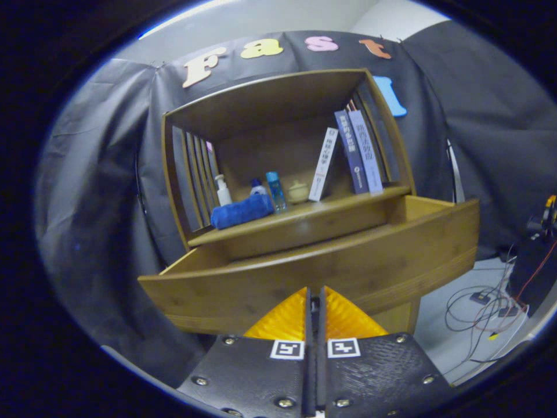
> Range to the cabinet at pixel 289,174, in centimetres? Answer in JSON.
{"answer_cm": 69.2}
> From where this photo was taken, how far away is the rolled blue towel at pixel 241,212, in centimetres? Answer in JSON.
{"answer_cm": 45.5}
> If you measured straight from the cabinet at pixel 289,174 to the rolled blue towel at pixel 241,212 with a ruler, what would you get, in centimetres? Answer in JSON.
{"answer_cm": 31.1}
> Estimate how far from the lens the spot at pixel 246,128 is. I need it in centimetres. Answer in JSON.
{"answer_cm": 67.7}
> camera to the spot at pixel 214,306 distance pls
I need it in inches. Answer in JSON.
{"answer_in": 6.6}
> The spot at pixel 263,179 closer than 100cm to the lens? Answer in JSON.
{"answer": true}
